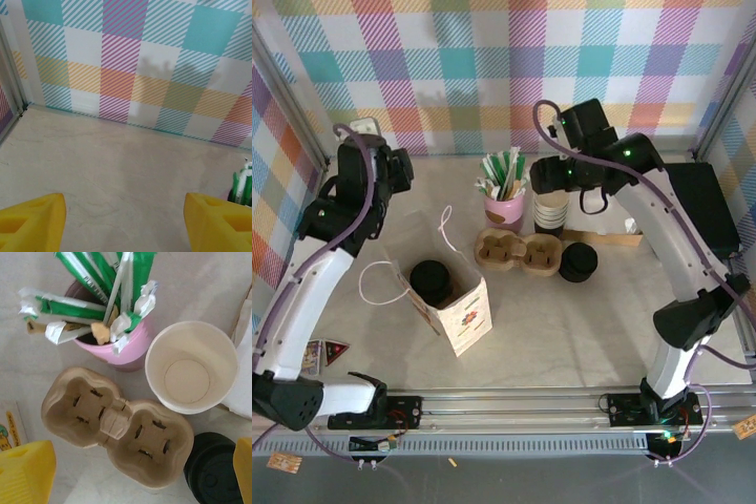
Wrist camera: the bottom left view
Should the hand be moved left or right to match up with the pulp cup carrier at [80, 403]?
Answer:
I'm going with left.
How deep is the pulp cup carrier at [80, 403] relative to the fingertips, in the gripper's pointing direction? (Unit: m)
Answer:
0.252 meters along the approach axis.
